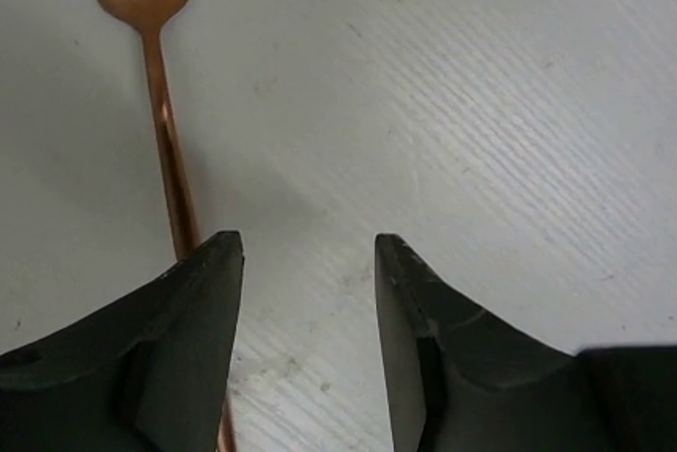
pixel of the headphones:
no headphones visible
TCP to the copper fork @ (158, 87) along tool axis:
0.040 meters
